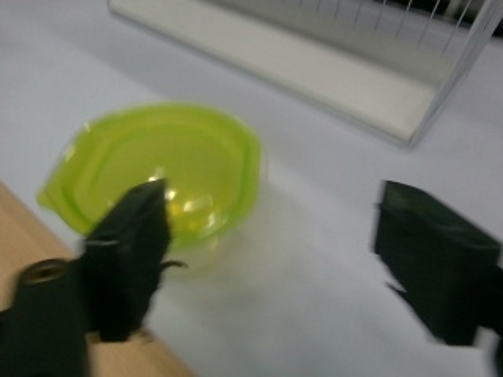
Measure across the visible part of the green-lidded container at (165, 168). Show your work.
Real size ≈ 10.0 cm
Edges: (63, 156), (256, 190)
Size in pixels = √((256 − 63)² + (190 − 156)²) = 196 px
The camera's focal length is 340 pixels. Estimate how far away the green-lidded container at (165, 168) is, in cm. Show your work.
Distance = focal length × real size / size in pixels = 340 × 10.0 / 196 = 17.3 cm
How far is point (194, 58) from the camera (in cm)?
36.6
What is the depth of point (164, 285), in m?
0.199
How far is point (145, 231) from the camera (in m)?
0.079
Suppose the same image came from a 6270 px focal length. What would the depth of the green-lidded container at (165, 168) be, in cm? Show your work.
Distance = focal length × real size / size in pixels = 6270 × 10.0 / 196 = 319.9 cm
